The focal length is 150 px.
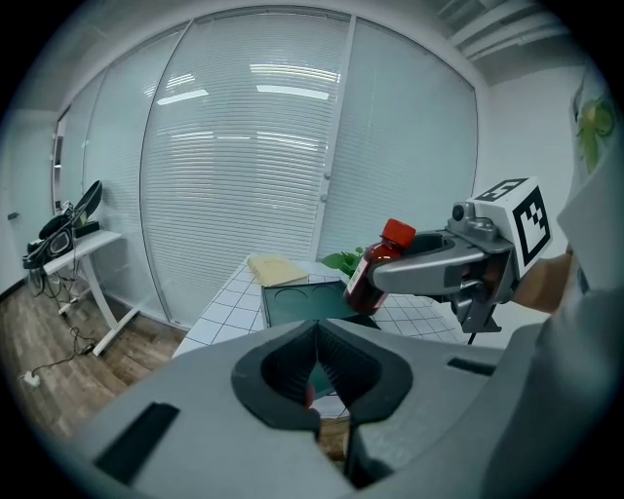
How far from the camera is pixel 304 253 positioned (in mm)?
776

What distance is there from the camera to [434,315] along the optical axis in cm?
43.9

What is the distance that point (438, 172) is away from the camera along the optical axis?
2.213 ft

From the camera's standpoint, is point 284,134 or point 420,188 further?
point 420,188

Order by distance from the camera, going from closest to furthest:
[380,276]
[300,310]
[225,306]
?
[380,276], [300,310], [225,306]

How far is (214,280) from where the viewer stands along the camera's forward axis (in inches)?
30.86

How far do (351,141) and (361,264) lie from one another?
717mm

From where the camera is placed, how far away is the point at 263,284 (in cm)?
45.9

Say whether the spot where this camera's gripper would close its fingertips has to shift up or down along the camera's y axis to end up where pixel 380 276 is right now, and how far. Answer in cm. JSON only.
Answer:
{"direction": "up", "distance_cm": 3.0}

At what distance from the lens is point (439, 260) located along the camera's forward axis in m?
0.094

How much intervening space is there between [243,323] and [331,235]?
570 millimetres

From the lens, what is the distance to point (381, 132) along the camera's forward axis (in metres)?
0.593

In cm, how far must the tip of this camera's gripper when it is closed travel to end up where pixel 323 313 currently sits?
23.5

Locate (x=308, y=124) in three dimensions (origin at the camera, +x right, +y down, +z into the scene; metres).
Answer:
(-0.021, -0.587, 0.569)

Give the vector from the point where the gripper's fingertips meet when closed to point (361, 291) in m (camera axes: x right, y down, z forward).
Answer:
(0.042, -0.009, 0.034)

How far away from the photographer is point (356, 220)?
0.739m

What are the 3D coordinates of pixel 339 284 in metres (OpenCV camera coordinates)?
(0.084, 0.110, 0.448)

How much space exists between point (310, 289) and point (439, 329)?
1.512ft

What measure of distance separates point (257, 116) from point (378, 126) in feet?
1.960

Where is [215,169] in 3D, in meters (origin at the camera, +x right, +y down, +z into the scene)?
(-0.477, -0.394, 0.595)

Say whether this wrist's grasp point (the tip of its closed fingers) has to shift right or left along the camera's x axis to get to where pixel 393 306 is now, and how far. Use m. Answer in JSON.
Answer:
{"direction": "right", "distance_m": 0.289}

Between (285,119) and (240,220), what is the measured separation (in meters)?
0.541

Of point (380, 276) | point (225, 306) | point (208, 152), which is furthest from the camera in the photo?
point (208, 152)

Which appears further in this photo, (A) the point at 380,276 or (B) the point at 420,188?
(B) the point at 420,188

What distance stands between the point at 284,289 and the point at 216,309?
19.5 cm

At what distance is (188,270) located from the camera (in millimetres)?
749

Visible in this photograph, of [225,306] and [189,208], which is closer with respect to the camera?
[225,306]
